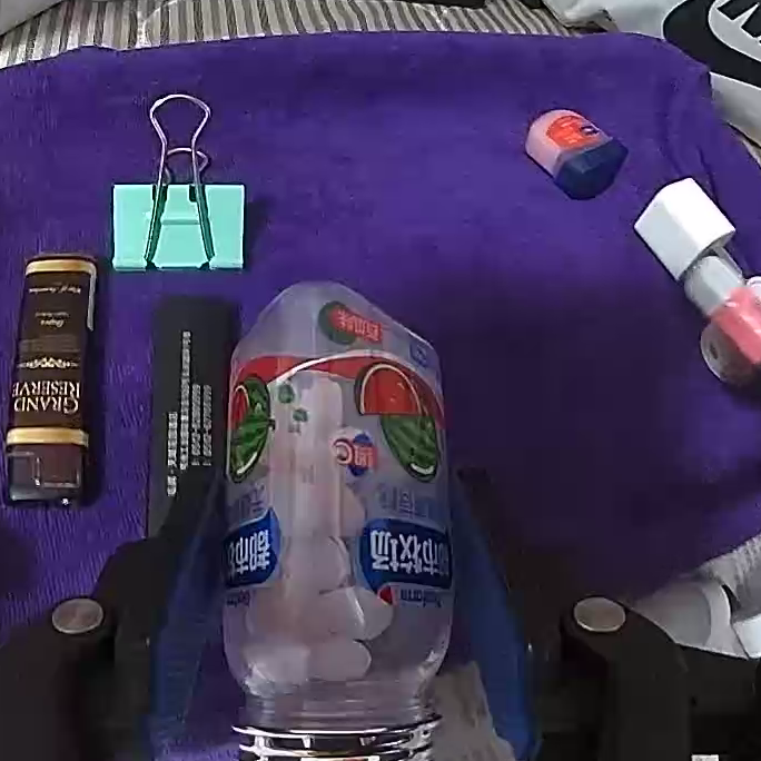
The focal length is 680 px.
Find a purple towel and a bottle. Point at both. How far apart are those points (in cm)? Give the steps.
Purple towel: at (386, 169), depth ≈ 25.1 cm
Bottle: at (336, 556), depth ≈ 8.9 cm
Difference across the image ≈ 8.9 cm
Depth difference = 25.1 − 8.9 = 16.2 cm
Straight-line distance = √(difference across the image² + depth difference²) = √(8.9² + 16.2²) = 18.5 cm
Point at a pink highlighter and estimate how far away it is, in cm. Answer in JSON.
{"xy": [682, 225], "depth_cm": 23.3}
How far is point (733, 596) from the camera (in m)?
0.17
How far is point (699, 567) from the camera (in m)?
0.18
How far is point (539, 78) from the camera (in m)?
0.27
